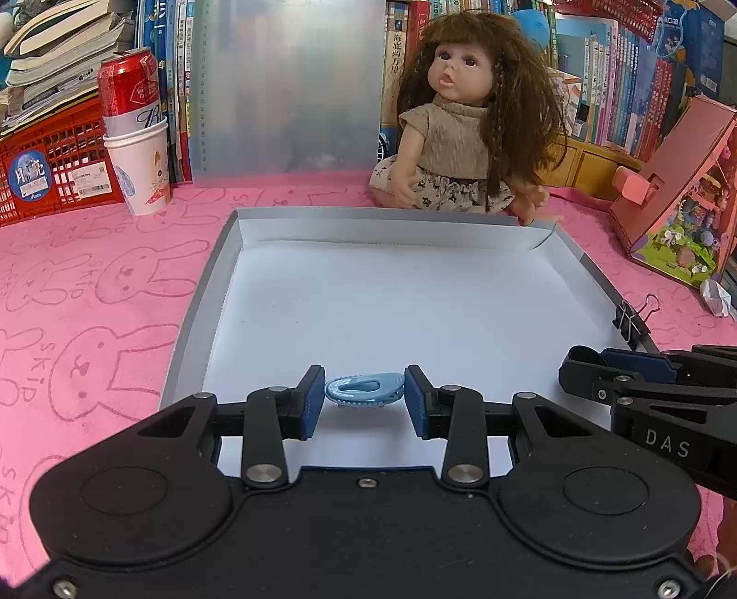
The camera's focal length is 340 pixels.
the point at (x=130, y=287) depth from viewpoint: 9.0in
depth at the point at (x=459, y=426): 3.1in
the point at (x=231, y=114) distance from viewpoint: 13.5in
